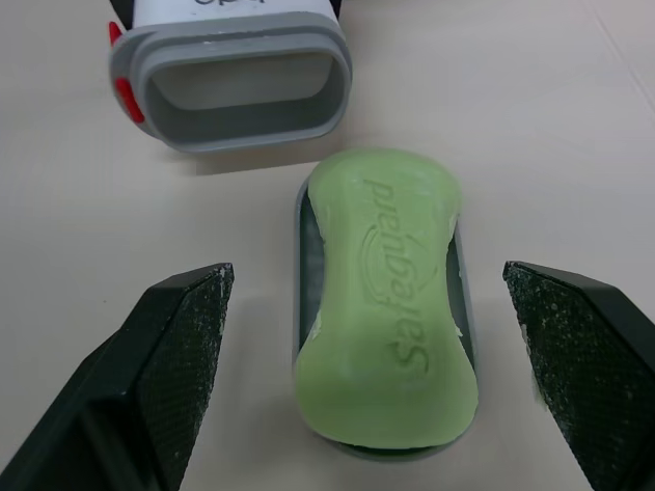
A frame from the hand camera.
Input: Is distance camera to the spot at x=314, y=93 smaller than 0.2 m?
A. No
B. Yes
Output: B. Yes
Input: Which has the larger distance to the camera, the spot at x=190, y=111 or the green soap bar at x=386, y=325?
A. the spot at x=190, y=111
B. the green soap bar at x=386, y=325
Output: A. the spot at x=190, y=111
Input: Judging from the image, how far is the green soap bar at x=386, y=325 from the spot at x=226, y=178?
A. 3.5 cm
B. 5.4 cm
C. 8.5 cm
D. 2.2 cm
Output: C. 8.5 cm
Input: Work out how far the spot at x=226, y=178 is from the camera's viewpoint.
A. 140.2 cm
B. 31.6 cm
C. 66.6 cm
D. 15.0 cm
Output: D. 15.0 cm
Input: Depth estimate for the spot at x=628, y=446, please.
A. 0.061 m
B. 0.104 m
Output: A. 0.061 m
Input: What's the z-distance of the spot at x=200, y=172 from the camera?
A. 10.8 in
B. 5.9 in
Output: B. 5.9 in
